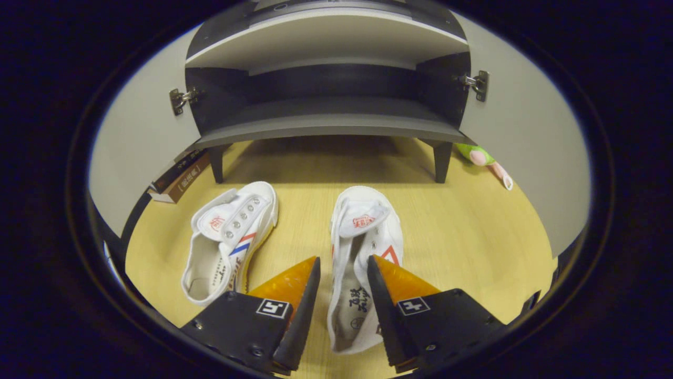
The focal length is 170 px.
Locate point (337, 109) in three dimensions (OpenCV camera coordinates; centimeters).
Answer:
(0.0, -16.3, 25.6)

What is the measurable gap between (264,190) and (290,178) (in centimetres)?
8.4

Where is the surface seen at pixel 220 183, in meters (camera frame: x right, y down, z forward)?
(-0.261, -0.024, 0.306)

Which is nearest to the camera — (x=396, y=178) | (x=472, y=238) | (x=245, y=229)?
(x=245, y=229)

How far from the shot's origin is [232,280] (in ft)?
0.414

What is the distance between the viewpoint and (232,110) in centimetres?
30.6

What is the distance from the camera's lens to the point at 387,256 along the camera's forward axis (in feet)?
0.515

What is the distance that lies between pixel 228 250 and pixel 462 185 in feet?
1.350

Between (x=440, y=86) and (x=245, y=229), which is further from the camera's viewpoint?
(x=440, y=86)

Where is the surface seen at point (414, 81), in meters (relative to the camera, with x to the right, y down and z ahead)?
(0.210, -0.350, 0.326)

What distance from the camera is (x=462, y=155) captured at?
14.50 inches

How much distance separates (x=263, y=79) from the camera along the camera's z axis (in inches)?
13.31

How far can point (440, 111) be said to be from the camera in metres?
0.255

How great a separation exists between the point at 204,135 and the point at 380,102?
0.371m

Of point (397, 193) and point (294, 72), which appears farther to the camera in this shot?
point (294, 72)

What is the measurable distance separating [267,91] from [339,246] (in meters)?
0.497

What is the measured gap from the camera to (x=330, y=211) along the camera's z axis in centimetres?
25.3

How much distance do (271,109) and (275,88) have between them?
0.542 feet

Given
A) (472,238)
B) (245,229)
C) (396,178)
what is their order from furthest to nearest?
(396,178), (472,238), (245,229)

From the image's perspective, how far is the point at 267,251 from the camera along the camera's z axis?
202mm

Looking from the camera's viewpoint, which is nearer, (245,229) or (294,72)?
(245,229)

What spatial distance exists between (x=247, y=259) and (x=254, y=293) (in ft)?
0.336

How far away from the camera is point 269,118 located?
0.242 meters
